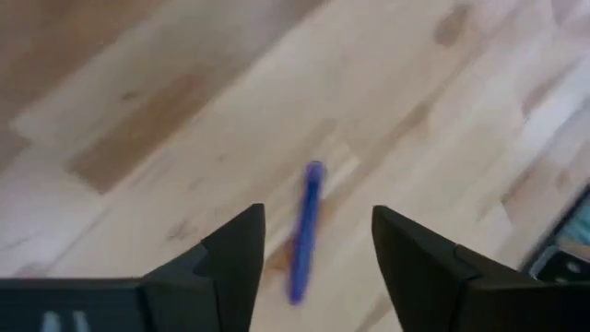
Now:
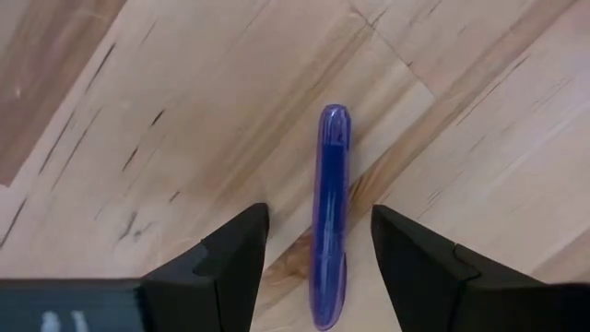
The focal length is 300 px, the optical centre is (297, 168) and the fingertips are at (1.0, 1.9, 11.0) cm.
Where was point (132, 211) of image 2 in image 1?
[184, 221]
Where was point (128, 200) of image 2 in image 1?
[184, 213]
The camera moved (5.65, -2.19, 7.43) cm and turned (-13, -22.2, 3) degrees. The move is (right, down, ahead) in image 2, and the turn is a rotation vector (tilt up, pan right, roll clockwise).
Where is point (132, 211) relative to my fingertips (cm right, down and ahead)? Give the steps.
Match in image 1: (184, 221)
Lens distortion: small
With the camera's turn undone = (184, 221) rotated by (13, 22.2, -3) degrees = (307, 153)
Disparity in x = 307 − 132 = 175 px
Pixels from centre = 307 − 297 = 10 px
Depth = (focal length × move right − pixels from centre × move ahead) ÷ disparity = (300 × 5.65 − 10 × 7.43) ÷ 175 = (1695 − 74.3) ÷ 175 = 1620.7 ÷ 175 = 9.3 cm
Right of the camera = (x − centre x) × depth ÷ focal length = (132 − 297) × 9.3 ÷ 300 = -5.1 cm
Down from the camera = (y − centre y) × depth ÷ focal length = (211 − 168) × 9.3 ÷ 300 = 1.3 cm
From the fingertips = (right, down, depth) − fingertips = (-5.1, 1.3, 9.3) − (1.0, 1.9, 11.0) = (-6.1, -0.6, -1.7) cm
Between the fingers? no
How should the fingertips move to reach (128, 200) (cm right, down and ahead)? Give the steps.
Match in image 1: (184, 213)
Lens distortion: small
With the camera's turn undone = (184, 213) rotated by (13, 22.2, -3) degrees = (307, 146)
Disparity in x = 307 − 128 = 179 px
Pixels from centre = 307 − 297 = 10 px
Depth = (focal length × move right − pixels from centre × move ahead) ÷ disparity = (300 × 5.65 − 10 × 7.43) ÷ 179 = (1695 − 74.3) ÷ 179 = 1620.7 ÷ 179 = 9.1 cm
Right of the camera = (x − centre x) × depth ÷ focal length = (128 − 297) × 9.1 ÷ 300 = -5.1 cm
Down from the camera = (y − centre y) × depth ÷ focal length = (200 − 168) × 9.1 ÷ 300 = 1.0 cm
From the fingertips = (right, down, depth) − fingertips = (-5.1, 1.0, 9.1) − (1.0, 1.9, 11.0) = (-6.1, -0.9, -1.9) cm
Between the fingers? no
